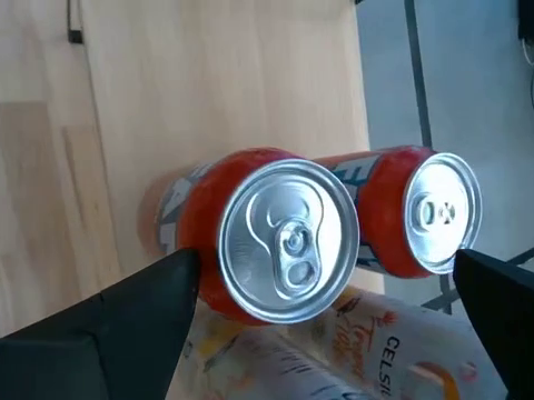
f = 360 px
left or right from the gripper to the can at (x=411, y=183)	right
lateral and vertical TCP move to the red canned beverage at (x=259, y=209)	left 2.4 centimetres, then up 1.4 centimetres
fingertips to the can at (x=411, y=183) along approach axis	4.7 centimetres
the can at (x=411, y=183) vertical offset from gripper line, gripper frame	up 1.0 centimetres
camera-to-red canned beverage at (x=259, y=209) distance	11.2 centimetres
